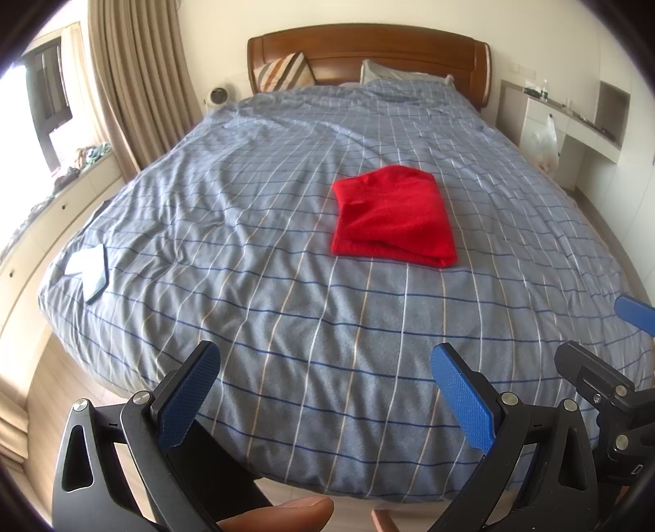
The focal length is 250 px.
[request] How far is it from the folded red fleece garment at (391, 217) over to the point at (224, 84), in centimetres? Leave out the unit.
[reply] 229.4
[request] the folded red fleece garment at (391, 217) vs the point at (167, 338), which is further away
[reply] folded red fleece garment at (391, 217)
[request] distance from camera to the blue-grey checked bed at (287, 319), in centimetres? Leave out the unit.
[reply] 29.4
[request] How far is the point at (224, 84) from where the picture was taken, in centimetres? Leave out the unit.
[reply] 166.8
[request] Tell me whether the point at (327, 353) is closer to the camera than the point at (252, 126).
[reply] Yes.
